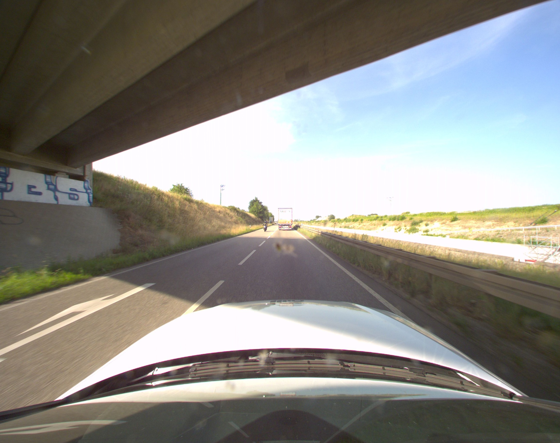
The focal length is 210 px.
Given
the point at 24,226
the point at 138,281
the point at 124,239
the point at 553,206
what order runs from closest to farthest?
the point at 138,281 → the point at 24,226 → the point at 124,239 → the point at 553,206

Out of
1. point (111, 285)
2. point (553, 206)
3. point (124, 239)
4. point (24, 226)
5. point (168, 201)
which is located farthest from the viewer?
point (553, 206)

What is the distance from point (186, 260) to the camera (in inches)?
343

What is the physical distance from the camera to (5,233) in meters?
7.72

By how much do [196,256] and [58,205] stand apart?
839 centimetres

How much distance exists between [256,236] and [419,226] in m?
70.8

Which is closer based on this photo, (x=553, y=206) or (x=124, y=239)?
(x=124, y=239)

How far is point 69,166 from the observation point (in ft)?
44.7

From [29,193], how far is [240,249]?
1192 centimetres

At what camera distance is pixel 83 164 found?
515 inches

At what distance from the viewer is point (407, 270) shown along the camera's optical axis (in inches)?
211

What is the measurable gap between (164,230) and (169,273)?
10912mm

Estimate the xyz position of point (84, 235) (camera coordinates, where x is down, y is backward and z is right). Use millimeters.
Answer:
(765, -10406, -9900)

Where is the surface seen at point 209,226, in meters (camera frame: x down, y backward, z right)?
(0.68, -24.59, -8.70)

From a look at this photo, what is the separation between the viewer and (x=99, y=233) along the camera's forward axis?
37.1 ft

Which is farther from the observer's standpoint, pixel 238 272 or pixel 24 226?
pixel 24 226

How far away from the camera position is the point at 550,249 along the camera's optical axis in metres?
24.8

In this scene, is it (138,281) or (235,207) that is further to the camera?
(235,207)

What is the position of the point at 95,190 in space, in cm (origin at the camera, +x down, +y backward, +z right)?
(-236, -1664, -1496)

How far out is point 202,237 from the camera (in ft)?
50.9

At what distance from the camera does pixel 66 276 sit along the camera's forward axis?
18.6 ft

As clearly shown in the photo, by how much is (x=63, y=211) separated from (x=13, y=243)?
401cm

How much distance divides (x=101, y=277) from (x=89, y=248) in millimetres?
5440
